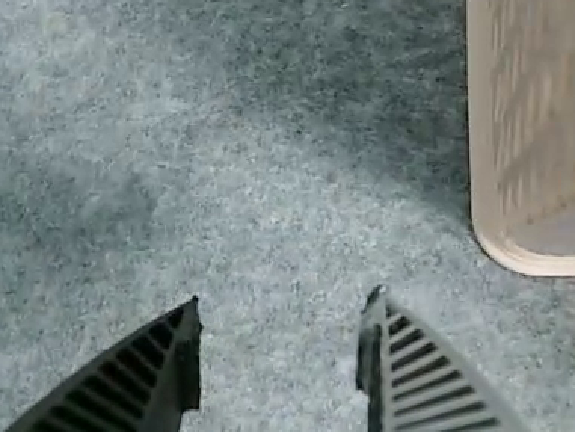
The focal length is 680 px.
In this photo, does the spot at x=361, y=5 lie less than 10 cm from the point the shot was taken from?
No
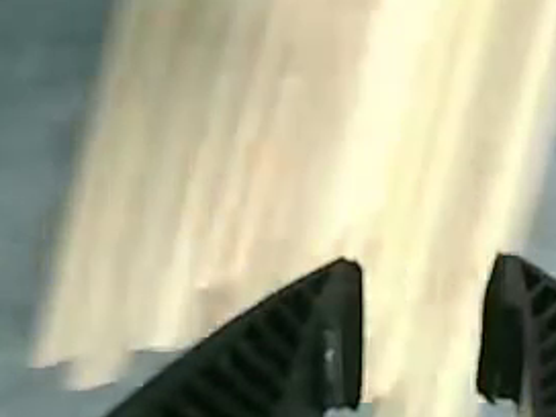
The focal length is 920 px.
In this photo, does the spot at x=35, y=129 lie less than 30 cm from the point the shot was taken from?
Yes
